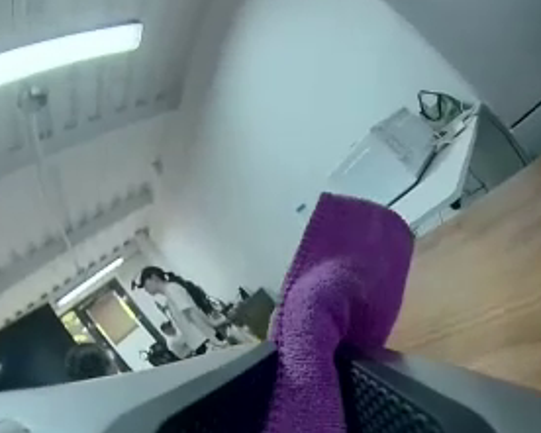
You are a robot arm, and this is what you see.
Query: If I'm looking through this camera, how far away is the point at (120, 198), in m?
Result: Somewhere near 4.001 meters.
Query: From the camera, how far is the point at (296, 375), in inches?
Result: Its depth is about 3.7 inches.
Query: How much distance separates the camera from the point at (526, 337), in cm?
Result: The depth is 18.7 centimeters.
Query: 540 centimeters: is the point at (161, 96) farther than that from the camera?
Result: No.
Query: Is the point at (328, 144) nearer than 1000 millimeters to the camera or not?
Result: No.
